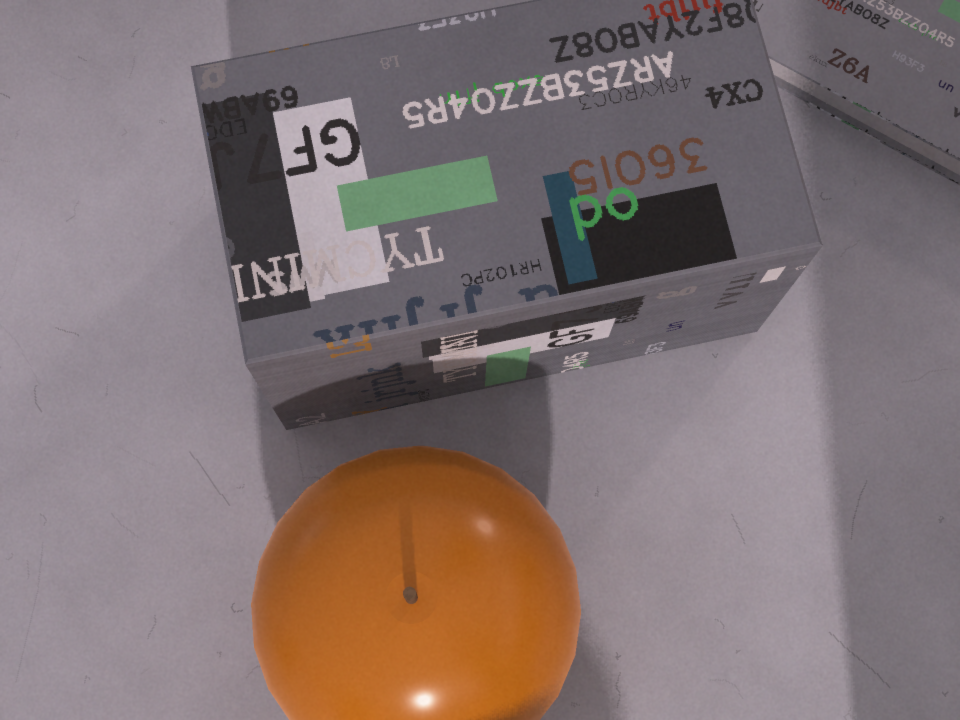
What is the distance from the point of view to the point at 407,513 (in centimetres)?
28.8

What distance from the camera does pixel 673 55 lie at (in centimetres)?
30.3

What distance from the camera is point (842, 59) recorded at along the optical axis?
0.366m

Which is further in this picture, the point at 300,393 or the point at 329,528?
the point at 300,393

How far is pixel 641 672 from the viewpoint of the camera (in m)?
0.341

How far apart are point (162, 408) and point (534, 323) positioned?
0.344ft

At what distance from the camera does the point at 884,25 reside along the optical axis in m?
0.368

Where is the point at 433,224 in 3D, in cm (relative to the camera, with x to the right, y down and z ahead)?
(-0.9, -2.8, 29.4)

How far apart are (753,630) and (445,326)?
0.114 m

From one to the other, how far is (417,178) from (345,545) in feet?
0.249

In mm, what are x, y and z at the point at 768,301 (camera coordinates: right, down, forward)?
(66, -13, 332)

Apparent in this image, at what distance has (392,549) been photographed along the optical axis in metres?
0.284

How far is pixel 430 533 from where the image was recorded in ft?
0.936

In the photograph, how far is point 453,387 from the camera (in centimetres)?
34.8

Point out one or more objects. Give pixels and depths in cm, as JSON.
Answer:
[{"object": "box", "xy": [500, 198], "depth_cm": 29.5}]

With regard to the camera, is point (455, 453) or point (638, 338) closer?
point (455, 453)

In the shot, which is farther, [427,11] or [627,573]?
[427,11]

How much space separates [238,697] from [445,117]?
14.4 centimetres
